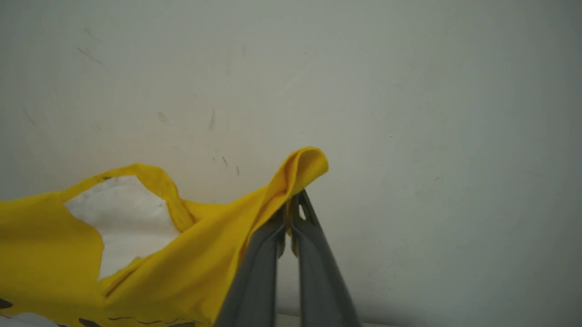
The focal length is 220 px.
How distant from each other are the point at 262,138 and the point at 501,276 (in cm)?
48.2

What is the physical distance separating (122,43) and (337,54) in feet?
0.775

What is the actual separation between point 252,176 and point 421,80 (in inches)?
9.23

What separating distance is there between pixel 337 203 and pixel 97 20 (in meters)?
0.363

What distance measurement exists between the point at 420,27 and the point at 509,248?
377mm

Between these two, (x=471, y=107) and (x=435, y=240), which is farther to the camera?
(x=435, y=240)

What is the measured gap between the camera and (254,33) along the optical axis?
0.231m

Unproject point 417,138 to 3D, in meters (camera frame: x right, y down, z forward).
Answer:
(0.157, -0.030, 0.271)

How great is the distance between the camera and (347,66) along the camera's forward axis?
240 mm

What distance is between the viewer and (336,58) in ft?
0.777

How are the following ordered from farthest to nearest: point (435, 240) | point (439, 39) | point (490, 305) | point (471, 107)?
point (490, 305) > point (435, 240) > point (471, 107) > point (439, 39)

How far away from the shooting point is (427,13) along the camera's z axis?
214mm

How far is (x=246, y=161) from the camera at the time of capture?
0.299m

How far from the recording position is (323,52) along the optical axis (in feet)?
0.772

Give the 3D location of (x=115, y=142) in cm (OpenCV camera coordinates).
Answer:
(-23.4, -2.7, 29.8)

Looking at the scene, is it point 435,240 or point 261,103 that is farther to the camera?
point 435,240

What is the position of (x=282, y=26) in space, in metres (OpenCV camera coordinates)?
(-0.007, -0.140, 0.227)

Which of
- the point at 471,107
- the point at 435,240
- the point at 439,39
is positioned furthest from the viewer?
the point at 435,240

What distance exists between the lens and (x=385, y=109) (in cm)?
25.8

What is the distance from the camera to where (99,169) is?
32.0cm

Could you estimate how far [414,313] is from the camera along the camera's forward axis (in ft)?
1.432

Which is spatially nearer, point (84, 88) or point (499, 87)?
point (499, 87)

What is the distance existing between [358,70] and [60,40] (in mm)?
341
